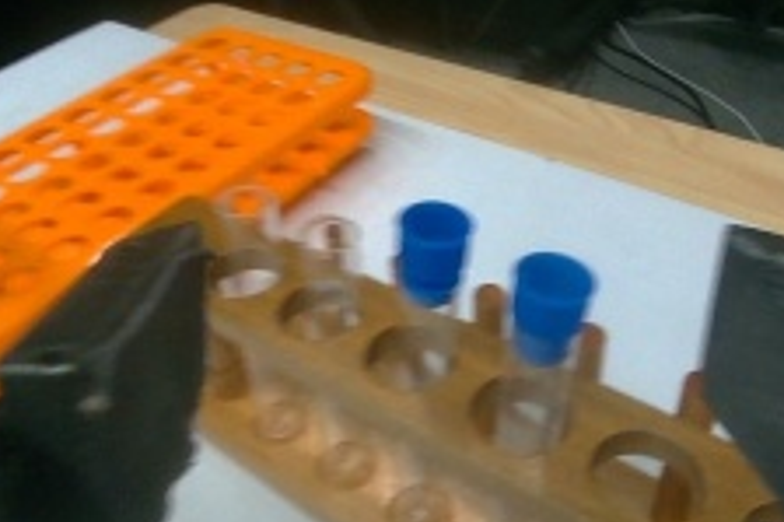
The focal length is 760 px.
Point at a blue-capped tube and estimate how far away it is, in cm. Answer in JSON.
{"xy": [554, 278], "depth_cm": 15.0}
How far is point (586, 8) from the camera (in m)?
1.74
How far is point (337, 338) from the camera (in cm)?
19.2
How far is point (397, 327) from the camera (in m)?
0.19
